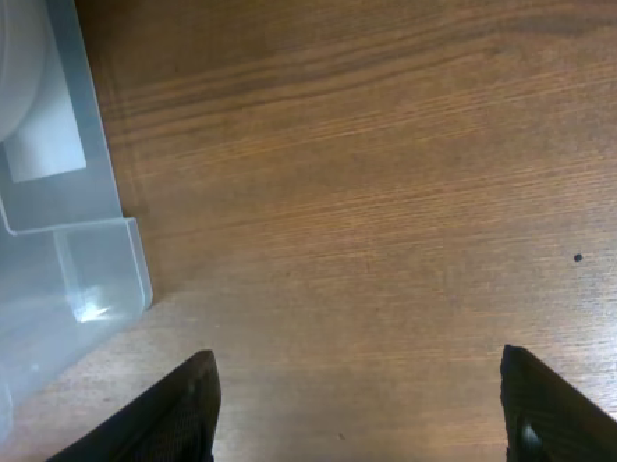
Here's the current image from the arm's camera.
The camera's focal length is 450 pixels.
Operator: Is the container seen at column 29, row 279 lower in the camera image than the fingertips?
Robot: no
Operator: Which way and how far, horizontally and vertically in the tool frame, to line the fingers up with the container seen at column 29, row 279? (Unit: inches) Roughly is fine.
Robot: 9 in to the left; 4 in down
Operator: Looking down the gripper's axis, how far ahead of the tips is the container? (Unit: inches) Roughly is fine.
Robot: 8 in
